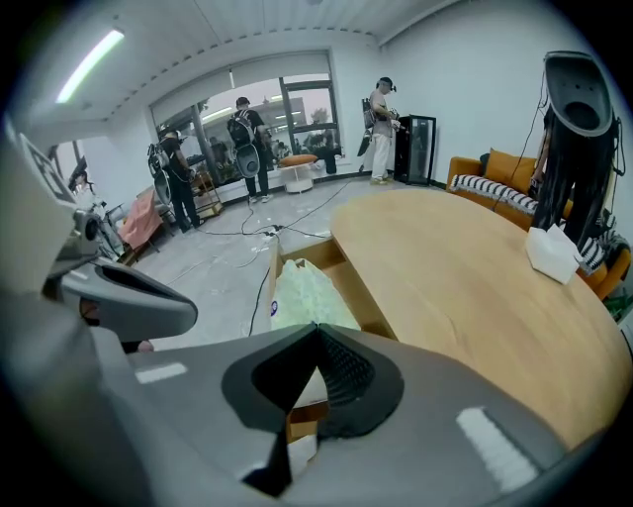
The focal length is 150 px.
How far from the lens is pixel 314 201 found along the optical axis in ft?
5.890

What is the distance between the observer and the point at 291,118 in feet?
6.790

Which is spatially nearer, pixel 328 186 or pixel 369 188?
pixel 369 188

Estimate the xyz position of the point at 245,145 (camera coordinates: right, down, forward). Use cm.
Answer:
(-92.8, -134.6, 154.0)

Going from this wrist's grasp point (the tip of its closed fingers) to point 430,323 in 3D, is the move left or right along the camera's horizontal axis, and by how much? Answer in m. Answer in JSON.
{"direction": "right", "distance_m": 0.121}

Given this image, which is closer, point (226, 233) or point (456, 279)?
point (456, 279)

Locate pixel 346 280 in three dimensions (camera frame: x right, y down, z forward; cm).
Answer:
(6.2, 6.6, 33.3)

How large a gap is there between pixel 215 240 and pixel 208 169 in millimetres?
1957

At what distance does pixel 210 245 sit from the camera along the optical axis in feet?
4.388

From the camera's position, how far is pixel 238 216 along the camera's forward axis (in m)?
1.847

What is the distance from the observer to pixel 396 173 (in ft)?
7.039

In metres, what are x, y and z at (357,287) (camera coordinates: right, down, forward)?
(0.081, 0.076, 0.305)

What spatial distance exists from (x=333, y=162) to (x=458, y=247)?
2.695 m

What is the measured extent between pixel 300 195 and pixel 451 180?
184.5 centimetres

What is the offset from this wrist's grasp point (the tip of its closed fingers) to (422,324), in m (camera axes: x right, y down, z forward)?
(0.112, 0.021, 0.019)

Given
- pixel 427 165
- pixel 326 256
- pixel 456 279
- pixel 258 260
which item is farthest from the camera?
pixel 427 165

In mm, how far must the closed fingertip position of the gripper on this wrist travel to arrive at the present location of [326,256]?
282

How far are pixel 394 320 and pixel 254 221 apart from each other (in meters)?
1.714

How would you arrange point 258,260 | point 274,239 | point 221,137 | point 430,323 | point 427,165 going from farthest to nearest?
1. point 221,137
2. point 427,165
3. point 274,239
4. point 258,260
5. point 430,323

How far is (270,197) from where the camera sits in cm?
221.1

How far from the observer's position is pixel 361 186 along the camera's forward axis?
2.068m

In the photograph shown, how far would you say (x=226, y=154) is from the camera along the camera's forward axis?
219.6 cm

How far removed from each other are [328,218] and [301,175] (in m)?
1.246

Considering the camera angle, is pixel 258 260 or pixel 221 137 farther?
pixel 221 137

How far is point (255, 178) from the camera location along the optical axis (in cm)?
220.8

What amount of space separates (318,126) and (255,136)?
1.294 meters

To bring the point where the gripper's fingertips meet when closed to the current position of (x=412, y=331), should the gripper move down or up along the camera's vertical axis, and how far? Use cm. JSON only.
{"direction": "down", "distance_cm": 2.5}
